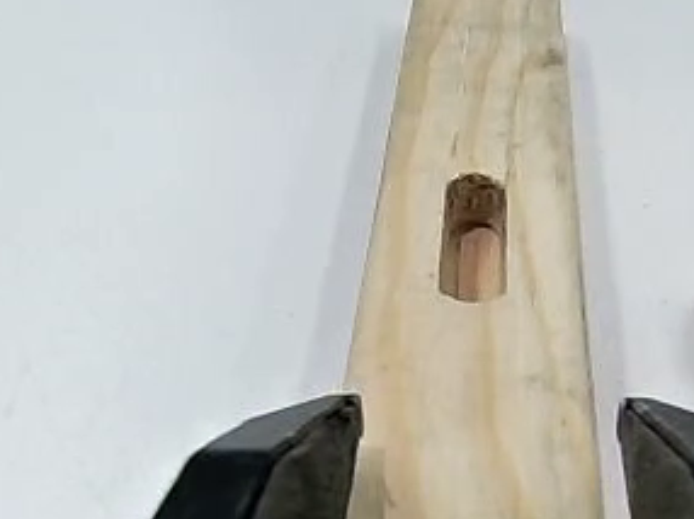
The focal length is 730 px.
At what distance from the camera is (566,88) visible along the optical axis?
0.156 meters

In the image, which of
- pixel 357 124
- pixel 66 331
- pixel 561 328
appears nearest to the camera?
pixel 561 328

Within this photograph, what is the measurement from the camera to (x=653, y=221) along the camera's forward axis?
0.157 m

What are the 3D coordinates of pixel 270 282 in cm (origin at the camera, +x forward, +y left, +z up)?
(14.9, 1.4, -0.5)

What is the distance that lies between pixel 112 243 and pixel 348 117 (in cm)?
6.3

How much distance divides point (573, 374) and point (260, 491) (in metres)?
0.056

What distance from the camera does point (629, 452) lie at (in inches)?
3.30

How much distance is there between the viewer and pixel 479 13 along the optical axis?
0.582 ft

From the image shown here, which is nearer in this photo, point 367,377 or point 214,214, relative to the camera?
point 367,377

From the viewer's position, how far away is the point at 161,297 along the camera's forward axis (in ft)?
0.483

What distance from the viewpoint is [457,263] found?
0.444 ft

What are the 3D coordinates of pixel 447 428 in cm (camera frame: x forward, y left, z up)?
(10.4, -1.4, -2.4)

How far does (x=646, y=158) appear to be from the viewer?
173mm

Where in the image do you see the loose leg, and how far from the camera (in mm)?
(486, 127), 149 mm

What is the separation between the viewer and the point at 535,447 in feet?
0.322

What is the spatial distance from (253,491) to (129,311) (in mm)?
82

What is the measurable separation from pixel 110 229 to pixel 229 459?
0.318ft

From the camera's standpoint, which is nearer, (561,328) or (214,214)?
(561,328)
